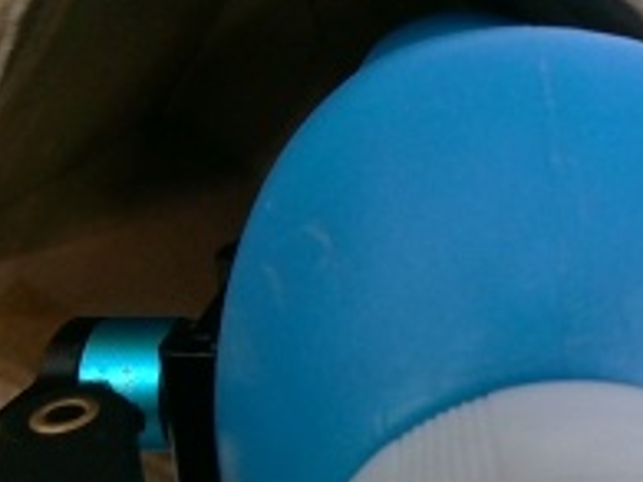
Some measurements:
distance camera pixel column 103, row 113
176 millimetres
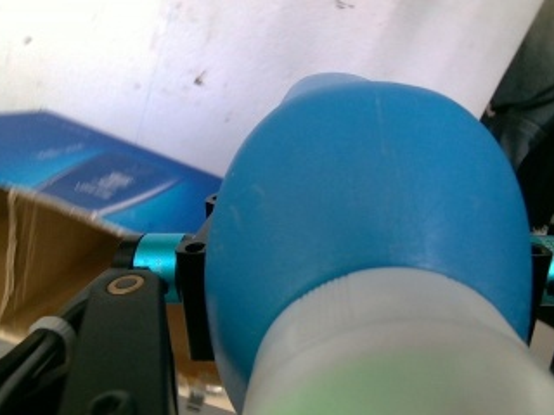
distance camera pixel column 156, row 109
374 millimetres
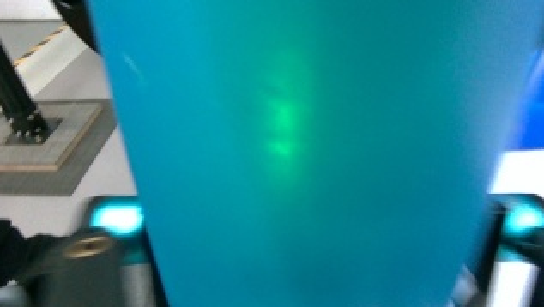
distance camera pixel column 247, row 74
40 millimetres
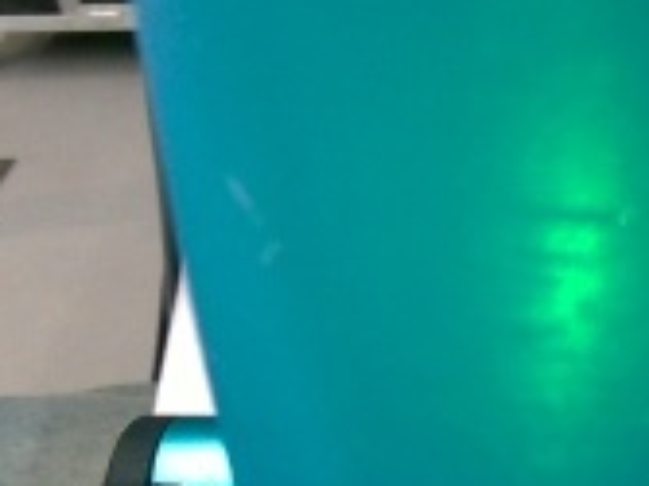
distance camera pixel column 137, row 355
1336 millimetres
